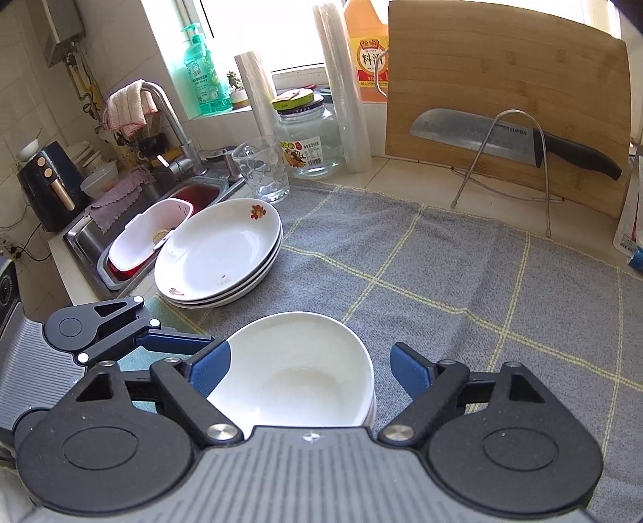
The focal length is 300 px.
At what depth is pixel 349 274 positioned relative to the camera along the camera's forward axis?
1.110ft

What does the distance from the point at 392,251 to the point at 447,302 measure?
0.097 meters

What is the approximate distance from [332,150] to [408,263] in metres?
0.265

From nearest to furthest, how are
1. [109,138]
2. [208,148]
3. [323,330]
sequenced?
[323,330] → [208,148] → [109,138]

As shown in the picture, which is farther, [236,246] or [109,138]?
[109,138]

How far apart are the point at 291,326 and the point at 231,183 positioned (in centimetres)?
49.5

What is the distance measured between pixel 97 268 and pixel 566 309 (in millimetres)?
808

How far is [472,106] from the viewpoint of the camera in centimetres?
29.6

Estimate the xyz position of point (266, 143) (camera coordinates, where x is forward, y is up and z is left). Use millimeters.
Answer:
(471, 225, 76)

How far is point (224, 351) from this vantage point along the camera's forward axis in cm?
12.1

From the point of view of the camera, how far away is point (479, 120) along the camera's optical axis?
11.57 inches

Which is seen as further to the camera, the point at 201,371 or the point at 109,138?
the point at 109,138

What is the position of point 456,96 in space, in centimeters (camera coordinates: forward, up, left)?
(30.3, 23.3, -18.8)

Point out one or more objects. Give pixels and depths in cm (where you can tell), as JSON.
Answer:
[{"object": "sink", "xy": [98, 240], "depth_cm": 80.9}, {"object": "glass jar", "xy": [310, 141]}]

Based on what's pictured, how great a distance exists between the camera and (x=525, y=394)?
2.54 inches

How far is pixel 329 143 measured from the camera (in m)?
0.473

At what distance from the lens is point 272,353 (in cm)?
19.5

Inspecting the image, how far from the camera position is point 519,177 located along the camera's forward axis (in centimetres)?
29.8
